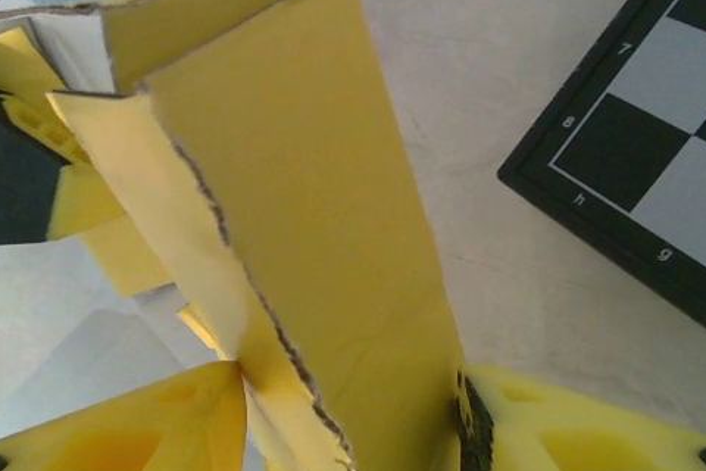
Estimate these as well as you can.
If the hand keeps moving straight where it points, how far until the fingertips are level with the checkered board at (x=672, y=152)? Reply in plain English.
I'd say 14.6 centimetres.
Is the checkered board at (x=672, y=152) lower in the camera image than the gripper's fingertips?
No.
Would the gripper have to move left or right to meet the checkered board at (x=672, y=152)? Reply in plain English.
Easy: right.
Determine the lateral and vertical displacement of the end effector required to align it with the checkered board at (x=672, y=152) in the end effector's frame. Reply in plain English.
Move the gripper 13.3 centimetres to the right and 2.2 centimetres down.
